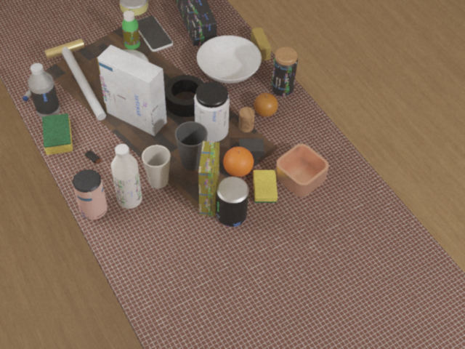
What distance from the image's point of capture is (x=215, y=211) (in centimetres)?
166.9

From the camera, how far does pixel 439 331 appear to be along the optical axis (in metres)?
1.516

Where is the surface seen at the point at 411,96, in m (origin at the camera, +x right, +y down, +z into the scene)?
(0.764, -0.333, 2.954)

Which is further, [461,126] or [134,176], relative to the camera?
[461,126]

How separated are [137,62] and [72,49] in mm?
377

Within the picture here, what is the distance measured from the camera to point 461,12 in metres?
3.293

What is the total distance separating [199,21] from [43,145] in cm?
58.3

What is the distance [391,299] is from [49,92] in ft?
3.265

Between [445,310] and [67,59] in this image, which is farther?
[67,59]

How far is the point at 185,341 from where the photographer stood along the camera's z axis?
4.877 ft

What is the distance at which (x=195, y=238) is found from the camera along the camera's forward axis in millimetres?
1642

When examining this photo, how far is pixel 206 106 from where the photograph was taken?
5.615ft

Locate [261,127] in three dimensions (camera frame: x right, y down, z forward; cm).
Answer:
(7.7, -12.6, 185.7)

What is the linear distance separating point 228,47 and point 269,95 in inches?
9.83

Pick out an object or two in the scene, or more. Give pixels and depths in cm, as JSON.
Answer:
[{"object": "can", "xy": [90, 194], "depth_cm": 157.9}]

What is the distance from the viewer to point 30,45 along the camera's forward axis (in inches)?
79.67

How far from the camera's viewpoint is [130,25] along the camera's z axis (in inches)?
77.07

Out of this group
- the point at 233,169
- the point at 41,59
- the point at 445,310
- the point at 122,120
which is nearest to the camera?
the point at 445,310
